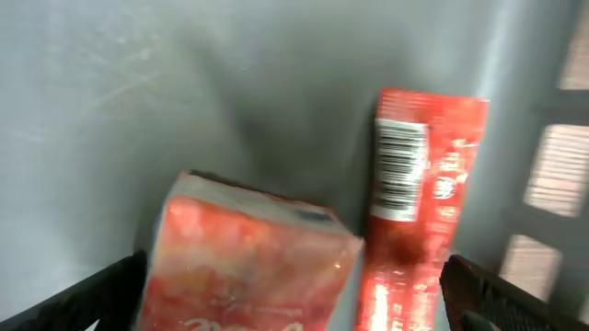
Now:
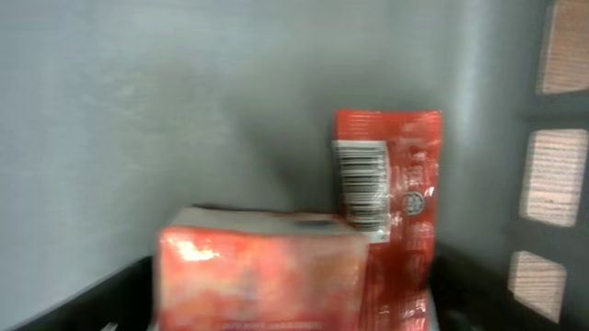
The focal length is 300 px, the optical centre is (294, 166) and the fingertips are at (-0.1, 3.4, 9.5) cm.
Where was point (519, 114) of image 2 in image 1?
[534, 106]
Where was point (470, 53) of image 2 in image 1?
[495, 42]
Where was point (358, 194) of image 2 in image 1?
[392, 173]
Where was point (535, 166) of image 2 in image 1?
[548, 156]
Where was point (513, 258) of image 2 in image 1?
[512, 240]
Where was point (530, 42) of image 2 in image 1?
[557, 36]
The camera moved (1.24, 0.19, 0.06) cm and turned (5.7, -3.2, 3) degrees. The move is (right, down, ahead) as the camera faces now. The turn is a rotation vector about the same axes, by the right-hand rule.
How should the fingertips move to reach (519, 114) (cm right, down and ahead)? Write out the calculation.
In image 1: (534, 106)
Lens distortion: small
With the camera's turn undone = (534, 106) rotated by (-5.7, 3.2, -3) degrees = (555, 121)
Disparity in x = 555 - 519 = 36 px
Pixels from centre = 555 - 294 = 261 px
Depth = (focal length · move right - pixels from centre · move ahead) / disparity = (300 · 1.24 - 261 · 0.06) / 36 = (372 - 15.66) / 36 = 356.34 / 36 = 9.9 cm
Right of the camera = (x - centre x) · depth / focal length = (519 - 294) · 9.9 / 300 = 7.4 cm
Down from the camera = (y - centre y) · depth / focal length = (114 - 166) · 9.9 / 300 = -1.7 cm
From the fingertips = (right, down, depth) - fingertips = (7.4, -1.7, 9.9) - (-0.1, 3.4, 9.5) = (7.5, -5.1, 0.4) cm
Is that point where the fingertips would close? no
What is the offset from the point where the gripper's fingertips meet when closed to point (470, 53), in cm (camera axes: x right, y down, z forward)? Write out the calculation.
In image 1: (495, 42)
Lens distortion: small
With the camera's turn undone = (495, 42) rotated by (-5.7, 3.2, -3) degrees = (506, 61)
Disparity in x = 506 - 470 = 36 px
Pixels from centre = 506 - 294 = 212 px
Depth = (focal length · move right - pixels from centre · move ahead) / disparity = (300 · 1.24 - 212 · 0.06) / 36 = (372 - 12.72) / 36 = 359.28 / 36 = 10.0 cm
Right of the camera = (x - centre x) · depth / focal length = (470 - 294) · 10.0 / 300 = 5.9 cm
Down from the camera = (y - centre y) · depth / focal length = (53 - 166) · 10.0 / 300 = -3.8 cm
From the fingertips = (right, down, depth) - fingertips = (5.9, -3.8, 10.0) - (-0.1, 3.4, 9.5) = (6.0, -7.2, 0.5) cm
Is that point where the fingertips would close? no
